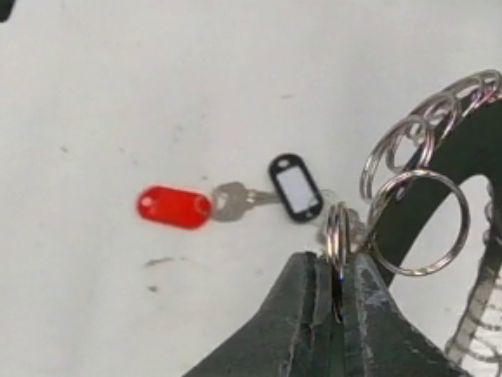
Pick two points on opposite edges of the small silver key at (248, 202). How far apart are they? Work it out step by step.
Physical size ≈ 3.7 cm
Endpoints: (212, 202), (277, 202)
Size in pixels = 277 − 212 = 65 px
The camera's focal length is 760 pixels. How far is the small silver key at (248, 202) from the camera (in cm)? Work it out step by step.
Depth = focal length × physical size / size in pixels = 760 × 3.7 / 65 = 43.3 cm
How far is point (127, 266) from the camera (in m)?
0.41
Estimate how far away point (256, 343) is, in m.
0.10
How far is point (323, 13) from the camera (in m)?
0.47
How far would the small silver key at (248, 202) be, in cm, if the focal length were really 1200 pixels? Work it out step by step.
Depth = focal length × physical size / size in pixels = 1200 × 3.7 / 65 = 68.3 cm
